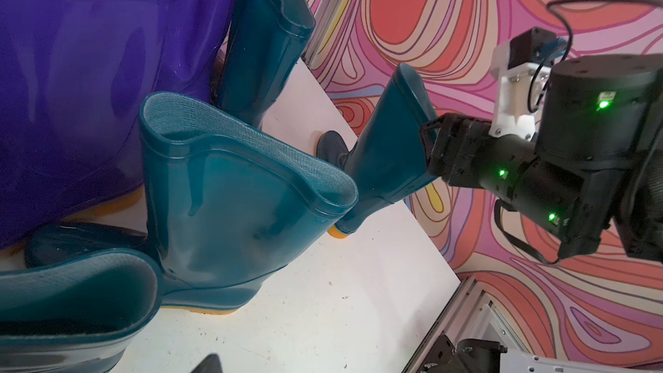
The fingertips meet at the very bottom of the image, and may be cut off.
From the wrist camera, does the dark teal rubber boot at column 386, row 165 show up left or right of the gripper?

right

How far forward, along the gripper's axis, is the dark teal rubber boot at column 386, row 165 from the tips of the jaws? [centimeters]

Still 35.1 cm.

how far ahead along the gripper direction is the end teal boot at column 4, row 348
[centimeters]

About 0.9 cm, forward only.

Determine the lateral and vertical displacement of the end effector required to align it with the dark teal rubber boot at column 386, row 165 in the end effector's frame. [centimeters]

Move the gripper 7.8 cm right and 5.0 cm down.

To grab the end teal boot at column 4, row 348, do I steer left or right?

Going by the photo, left.

